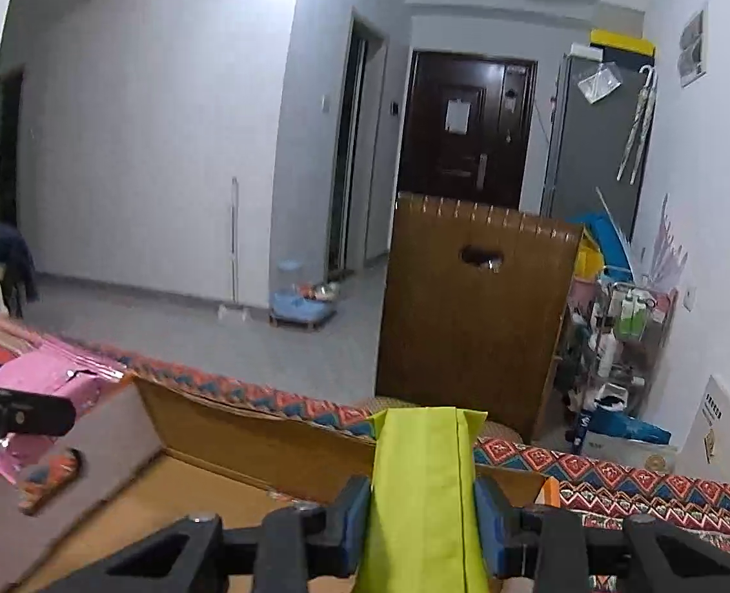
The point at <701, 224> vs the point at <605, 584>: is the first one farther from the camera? Yep.
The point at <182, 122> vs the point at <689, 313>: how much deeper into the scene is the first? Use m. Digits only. 1.38
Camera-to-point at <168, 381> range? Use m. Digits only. 0.50
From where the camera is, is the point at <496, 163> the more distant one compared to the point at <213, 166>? Yep.
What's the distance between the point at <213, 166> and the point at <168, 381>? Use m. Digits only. 2.50
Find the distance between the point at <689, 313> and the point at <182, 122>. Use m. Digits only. 2.85
